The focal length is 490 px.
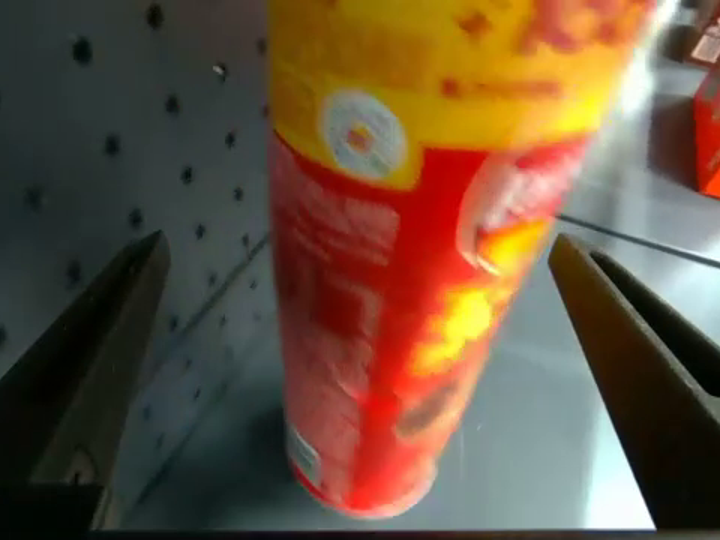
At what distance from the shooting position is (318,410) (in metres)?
0.145

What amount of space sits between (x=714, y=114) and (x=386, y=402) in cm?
41.2

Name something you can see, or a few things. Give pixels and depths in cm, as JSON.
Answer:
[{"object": "can", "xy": [396, 300], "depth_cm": 10.6}]

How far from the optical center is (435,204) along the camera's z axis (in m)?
0.087

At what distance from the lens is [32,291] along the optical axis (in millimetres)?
115

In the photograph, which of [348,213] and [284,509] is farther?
[284,509]

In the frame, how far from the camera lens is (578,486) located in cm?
21.3

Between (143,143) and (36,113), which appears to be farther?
(143,143)

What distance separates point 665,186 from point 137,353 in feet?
1.273

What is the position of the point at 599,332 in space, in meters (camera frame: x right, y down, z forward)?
(0.049, 0.013, 0.106)

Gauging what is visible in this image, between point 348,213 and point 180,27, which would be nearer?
point 348,213

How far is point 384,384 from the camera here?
0.416 ft

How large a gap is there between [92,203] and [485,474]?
0.599 ft

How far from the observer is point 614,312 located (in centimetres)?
10.0

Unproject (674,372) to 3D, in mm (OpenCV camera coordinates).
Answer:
(51, 17, 84)

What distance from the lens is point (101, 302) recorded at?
0.301ft

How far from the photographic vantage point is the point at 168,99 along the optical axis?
140mm

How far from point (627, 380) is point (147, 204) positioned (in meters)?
0.130
